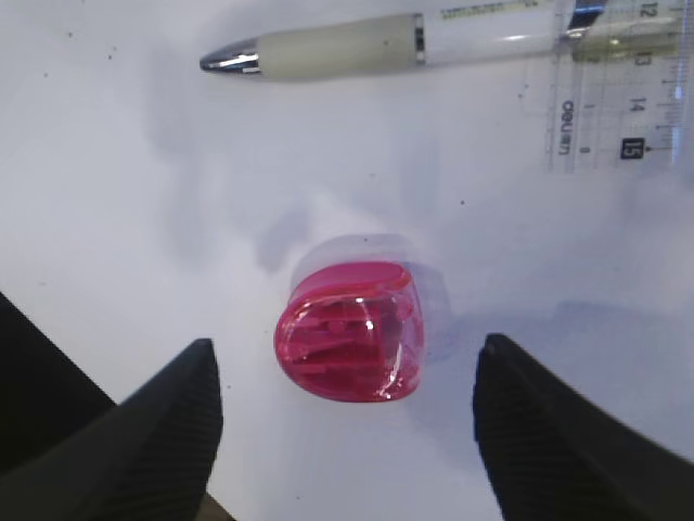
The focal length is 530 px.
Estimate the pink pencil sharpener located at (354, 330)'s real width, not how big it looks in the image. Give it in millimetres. Around 41 millimetres across.
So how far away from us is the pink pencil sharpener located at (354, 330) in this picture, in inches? Somewhere near 5.6 inches.
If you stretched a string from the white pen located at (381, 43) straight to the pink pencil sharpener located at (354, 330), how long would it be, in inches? Just about 2.9 inches.
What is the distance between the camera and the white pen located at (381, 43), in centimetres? That's 12.7 centimetres.
